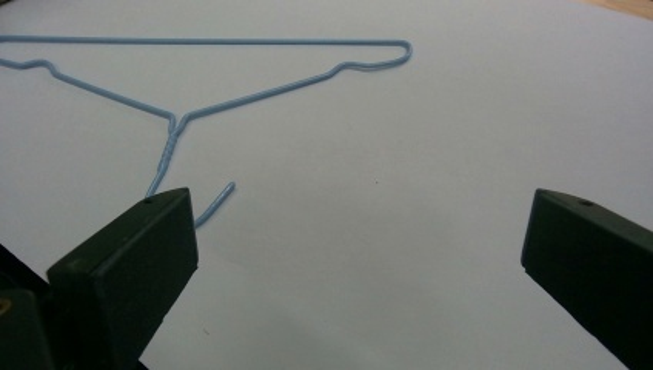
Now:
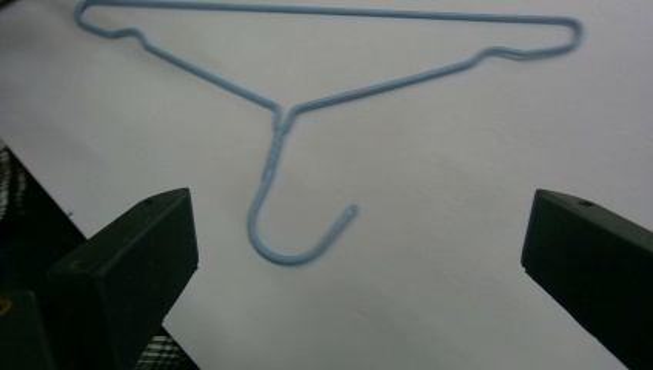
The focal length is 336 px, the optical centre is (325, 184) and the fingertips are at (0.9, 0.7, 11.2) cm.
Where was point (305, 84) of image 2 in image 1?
[196, 96]
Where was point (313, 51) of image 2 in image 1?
[204, 72]
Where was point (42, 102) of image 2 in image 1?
out of view
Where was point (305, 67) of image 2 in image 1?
[197, 84]
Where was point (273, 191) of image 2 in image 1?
[167, 178]
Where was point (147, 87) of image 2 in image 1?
[55, 107]
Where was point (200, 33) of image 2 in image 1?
[106, 61]
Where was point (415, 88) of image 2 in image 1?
[286, 95]
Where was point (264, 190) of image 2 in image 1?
[159, 178]
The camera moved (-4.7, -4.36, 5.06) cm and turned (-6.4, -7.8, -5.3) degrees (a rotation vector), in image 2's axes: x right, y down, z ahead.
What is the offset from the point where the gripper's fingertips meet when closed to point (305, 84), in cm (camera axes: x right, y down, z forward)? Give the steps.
Match in image 1: (196, 96)
Lens distortion: small
Corrected for the turn = (196, 96) rotated by (6.4, 7.8, 5.3) degrees = (253, 49)
Shift in x = 253 - 305 = -52 px
Pixels from centre = 253 - 325 = -72 px
Depth = (focal length · move right - pixels from centre · move ahead) / shift = (336 · (-4.7) - (-72) · 5.06) / (-52) = (-1579.2 - (-364.32)) / (-52) = -1214.88 / (-52) = 23.4 cm
Right of the camera = (x - centre x) · depth / focal length = (305 - 325) · 23.4 / 336 = -1.4 cm
Down from the camera = (y - centre y) · depth / focal length = (84 - 184) · 23.4 / 336 = -7.0 cm
Offset = (right, down, depth) - fingertips = (-1.4, -7.0, 23.4) - (0.9, 0.7, 11.2) = (-2.3, -7.7, 12.2) cm
Is that point where the fingertips would close? no
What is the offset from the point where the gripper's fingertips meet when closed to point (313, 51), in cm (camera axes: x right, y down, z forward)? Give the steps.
Match in image 1: (204, 72)
Lens distortion: small
Corrected for the turn = (204, 72) rotated by (6.4, 7.8, 5.3) degrees = (262, 25)
Shift in x = 262 - 313 = -51 px
Pixels from centre = 262 - 325 = -63 px
Depth = (focal length · move right - pixels from centre · move ahead) / shift = (336 · (-4.7) - (-63) · 5.06) / (-51) = (-1579.2 - (-318.78)) / (-51) = -1260.42 / (-51) = 24.7 cm
Right of the camera = (x - centre x) · depth / focal length = (313 - 325) · 24.7 / 336 = -0.9 cm
Down from the camera = (y - centre y) · depth / focal length = (51 - 184) · 24.7 / 336 = -9.8 cm
Offset = (right, down, depth) - fingertips = (-0.9, -9.8, 24.7) - (0.9, 0.7, 11.2) = (-1.8, -10.5, 13.5) cm
Is that point where the fingertips would close? no
